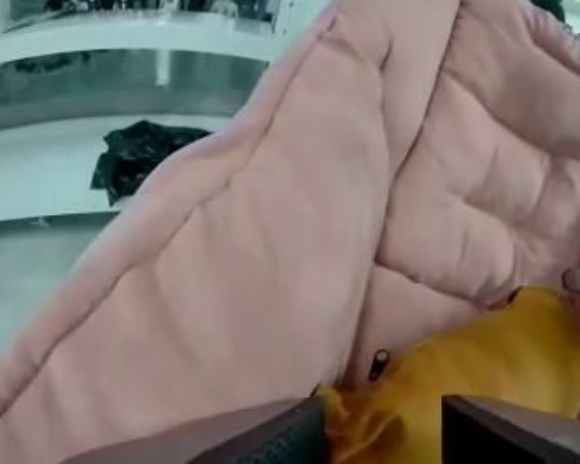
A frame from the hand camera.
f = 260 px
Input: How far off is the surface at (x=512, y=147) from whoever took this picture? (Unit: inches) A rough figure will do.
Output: approx. 12 in
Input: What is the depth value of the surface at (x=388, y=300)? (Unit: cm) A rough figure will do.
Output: approx. 28 cm
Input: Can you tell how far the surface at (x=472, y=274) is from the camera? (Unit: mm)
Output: approx. 307 mm
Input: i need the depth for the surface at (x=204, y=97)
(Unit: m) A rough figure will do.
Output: approx. 1.04 m
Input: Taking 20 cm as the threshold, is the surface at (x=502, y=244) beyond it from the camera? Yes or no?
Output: yes
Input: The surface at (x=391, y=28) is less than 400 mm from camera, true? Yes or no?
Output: yes
